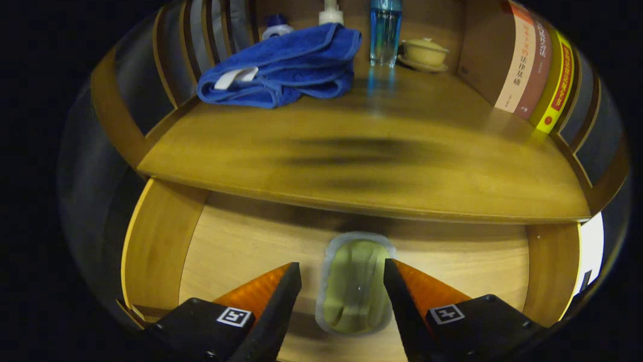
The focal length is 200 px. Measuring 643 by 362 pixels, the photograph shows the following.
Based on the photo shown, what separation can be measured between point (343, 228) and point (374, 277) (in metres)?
0.074

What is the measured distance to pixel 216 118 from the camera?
0.190 m

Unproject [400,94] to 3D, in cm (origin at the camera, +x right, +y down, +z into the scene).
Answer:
(8.8, -11.6, 19.4)

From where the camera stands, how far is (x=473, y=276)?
15.0 centimetres

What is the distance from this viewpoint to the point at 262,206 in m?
0.247

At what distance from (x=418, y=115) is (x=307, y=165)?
0.118m

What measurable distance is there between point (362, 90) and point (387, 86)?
38 millimetres

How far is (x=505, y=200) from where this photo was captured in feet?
0.300

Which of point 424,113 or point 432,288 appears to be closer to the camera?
point 432,288

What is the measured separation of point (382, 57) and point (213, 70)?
0.276m

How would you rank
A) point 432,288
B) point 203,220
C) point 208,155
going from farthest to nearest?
point 203,220 → point 208,155 → point 432,288

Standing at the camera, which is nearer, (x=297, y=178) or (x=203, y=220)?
(x=297, y=178)

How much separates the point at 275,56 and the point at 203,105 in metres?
0.139

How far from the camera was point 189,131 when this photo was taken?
0.604ft

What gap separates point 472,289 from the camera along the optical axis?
14.1 cm

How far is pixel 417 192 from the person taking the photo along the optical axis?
10.7 cm

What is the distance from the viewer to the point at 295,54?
0.157 m

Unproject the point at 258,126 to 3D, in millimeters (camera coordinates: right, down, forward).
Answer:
(-57, -56, 167)

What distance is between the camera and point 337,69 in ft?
0.531

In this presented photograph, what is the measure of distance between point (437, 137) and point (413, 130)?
2.1 cm

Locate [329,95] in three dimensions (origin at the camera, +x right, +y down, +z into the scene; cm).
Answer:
(0.6, -9.9, 18.3)

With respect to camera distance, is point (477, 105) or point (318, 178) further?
point (477, 105)

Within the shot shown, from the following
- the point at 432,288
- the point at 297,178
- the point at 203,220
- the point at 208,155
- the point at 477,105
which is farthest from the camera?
the point at 203,220
